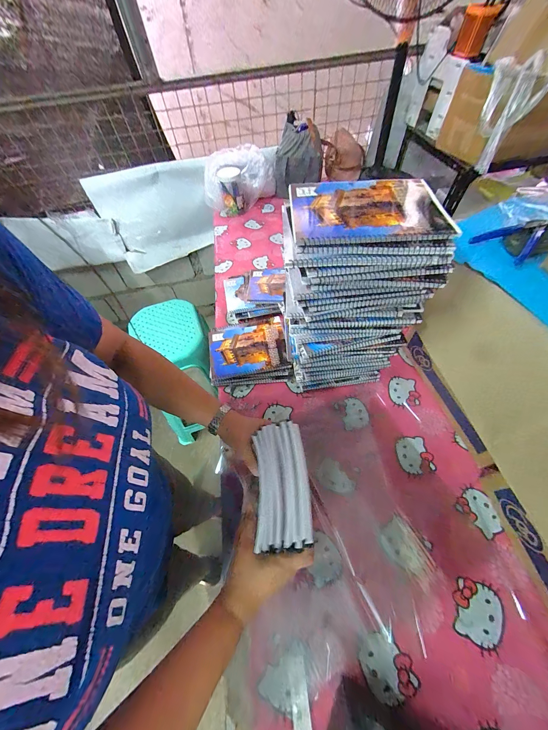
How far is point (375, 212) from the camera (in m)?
0.354
